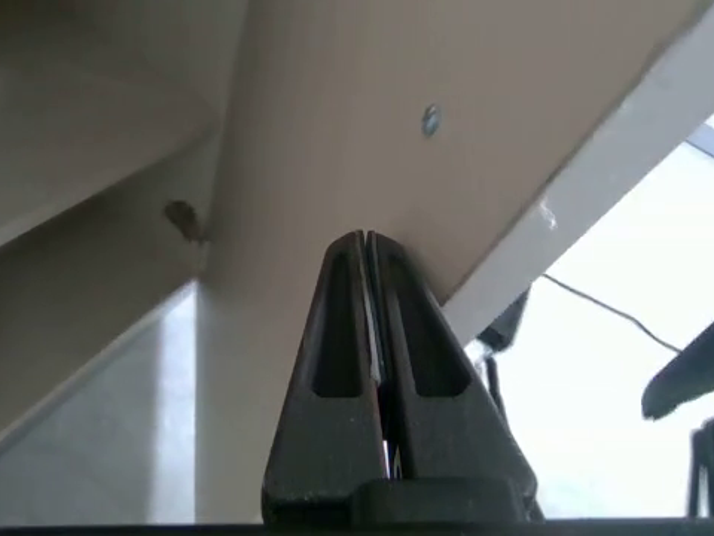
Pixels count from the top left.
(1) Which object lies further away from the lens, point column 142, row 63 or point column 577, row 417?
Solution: Point column 577, row 417
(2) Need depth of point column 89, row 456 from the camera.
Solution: 622 mm
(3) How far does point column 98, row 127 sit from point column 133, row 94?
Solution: 59 mm
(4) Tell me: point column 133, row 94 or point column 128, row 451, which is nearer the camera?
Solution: Point column 133, row 94
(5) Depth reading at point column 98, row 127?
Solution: 417 mm
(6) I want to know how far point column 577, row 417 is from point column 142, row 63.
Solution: 977 mm
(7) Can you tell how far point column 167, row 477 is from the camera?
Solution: 647 mm
